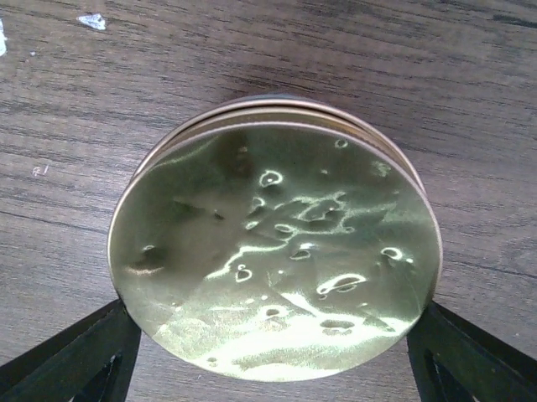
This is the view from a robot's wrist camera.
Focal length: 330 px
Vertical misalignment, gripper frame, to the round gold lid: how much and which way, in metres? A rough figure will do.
up 0.03 m
